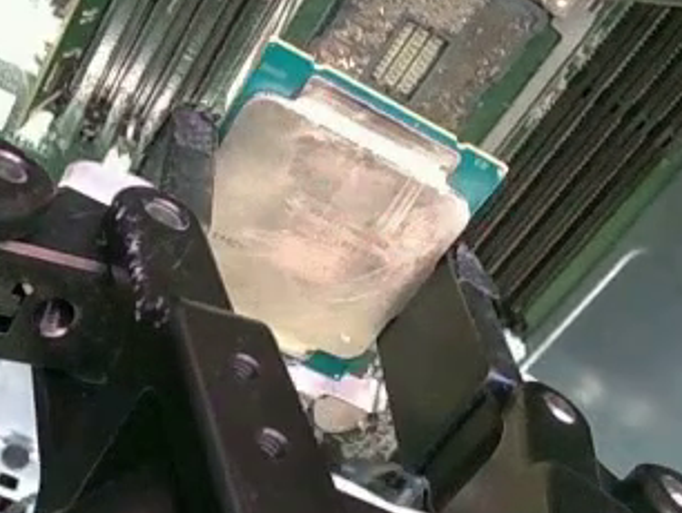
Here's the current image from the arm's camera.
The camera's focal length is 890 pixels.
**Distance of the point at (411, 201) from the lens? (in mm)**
144

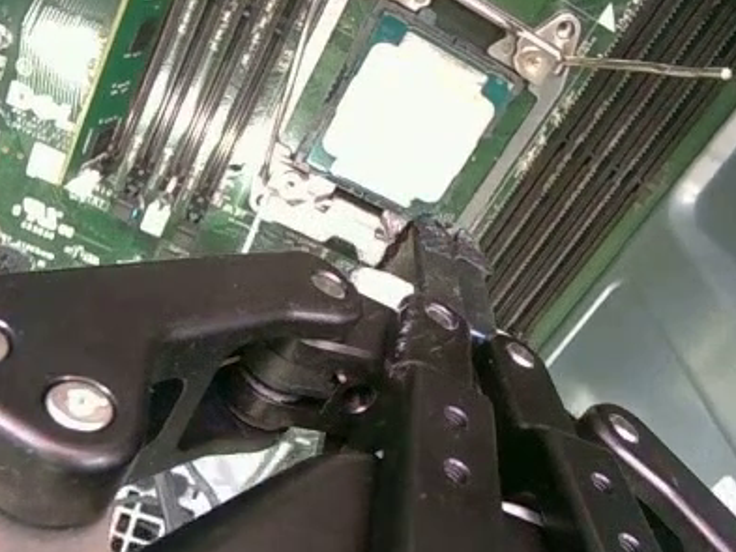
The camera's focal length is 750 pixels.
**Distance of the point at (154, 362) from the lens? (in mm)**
83

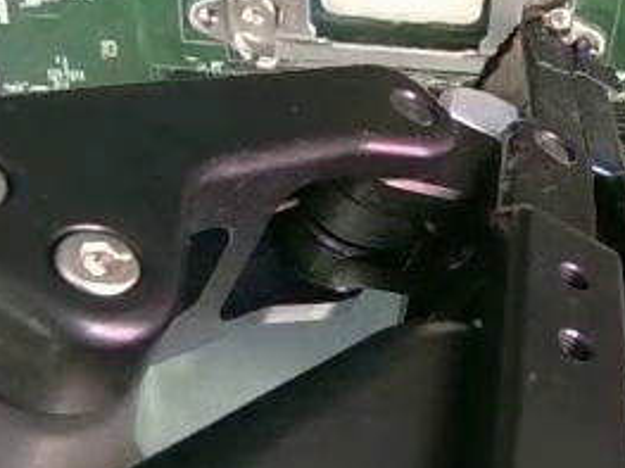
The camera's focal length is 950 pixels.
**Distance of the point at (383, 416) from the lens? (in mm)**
76

